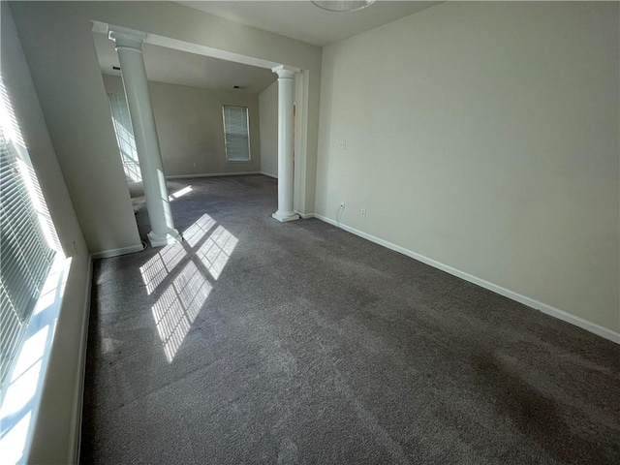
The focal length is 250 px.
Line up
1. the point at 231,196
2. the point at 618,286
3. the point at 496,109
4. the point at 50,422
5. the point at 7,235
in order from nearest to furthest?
the point at 50,422, the point at 7,235, the point at 618,286, the point at 496,109, the point at 231,196

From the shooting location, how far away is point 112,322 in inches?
71.4

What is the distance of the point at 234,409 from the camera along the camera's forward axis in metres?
1.28

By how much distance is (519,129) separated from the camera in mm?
1995

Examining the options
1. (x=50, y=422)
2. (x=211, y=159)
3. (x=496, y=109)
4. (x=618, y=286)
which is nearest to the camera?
(x=50, y=422)

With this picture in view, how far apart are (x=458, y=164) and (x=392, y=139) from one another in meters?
0.79

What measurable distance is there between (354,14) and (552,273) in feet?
9.63

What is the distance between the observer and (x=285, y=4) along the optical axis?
93.0 inches

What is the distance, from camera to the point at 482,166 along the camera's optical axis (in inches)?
88.6

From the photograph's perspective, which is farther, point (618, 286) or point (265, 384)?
point (618, 286)

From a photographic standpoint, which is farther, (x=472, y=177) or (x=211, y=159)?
(x=211, y=159)

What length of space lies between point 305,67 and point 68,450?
401 cm

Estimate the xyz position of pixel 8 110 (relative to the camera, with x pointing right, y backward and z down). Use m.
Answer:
(-1.83, -1.54, -0.74)

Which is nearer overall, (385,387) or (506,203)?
(385,387)

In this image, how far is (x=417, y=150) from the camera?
106 inches

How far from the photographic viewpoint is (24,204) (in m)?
1.42

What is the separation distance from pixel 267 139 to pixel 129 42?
5803 mm

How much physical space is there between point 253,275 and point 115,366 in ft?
3.97

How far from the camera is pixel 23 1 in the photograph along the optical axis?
74.7 inches

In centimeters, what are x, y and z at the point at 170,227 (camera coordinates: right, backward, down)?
(-171, -311, -7)

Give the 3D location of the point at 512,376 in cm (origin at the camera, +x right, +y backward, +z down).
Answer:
(121, -152, 86)

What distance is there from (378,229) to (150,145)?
2790 millimetres

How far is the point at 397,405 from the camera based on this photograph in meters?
1.33
